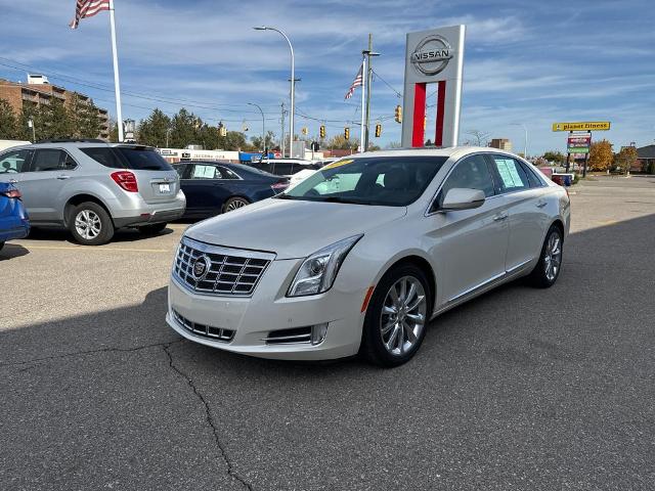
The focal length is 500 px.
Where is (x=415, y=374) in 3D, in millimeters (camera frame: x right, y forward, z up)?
(596, 3422, -883)

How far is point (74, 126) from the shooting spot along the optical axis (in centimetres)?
6869

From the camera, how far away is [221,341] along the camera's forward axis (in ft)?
10.5

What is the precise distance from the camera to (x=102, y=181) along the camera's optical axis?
26.5ft

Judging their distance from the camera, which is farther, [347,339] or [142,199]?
[142,199]

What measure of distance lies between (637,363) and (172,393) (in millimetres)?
3237

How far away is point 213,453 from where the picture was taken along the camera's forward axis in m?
2.53

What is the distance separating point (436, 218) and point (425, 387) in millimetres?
1266

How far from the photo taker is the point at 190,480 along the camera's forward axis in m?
2.33

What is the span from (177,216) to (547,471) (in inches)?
306

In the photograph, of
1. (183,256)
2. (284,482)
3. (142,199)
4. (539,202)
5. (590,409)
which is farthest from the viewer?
(142,199)

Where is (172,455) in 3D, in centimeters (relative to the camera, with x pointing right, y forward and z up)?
(-78, 251, -105)

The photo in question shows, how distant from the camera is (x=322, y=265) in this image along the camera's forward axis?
3.05m

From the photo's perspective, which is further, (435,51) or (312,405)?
(435,51)

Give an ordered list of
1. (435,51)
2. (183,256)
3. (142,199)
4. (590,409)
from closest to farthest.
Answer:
(590,409), (183,256), (142,199), (435,51)

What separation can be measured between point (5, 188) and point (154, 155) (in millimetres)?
2558

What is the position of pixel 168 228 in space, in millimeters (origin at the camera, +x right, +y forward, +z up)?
(-3398, 10719, 361)

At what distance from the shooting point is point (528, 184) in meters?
5.41

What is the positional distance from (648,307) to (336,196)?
11.1 feet

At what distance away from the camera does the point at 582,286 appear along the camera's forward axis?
5840 mm

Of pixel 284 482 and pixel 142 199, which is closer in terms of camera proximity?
pixel 284 482

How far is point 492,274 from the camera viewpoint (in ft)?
14.9

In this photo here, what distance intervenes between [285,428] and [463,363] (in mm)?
1484
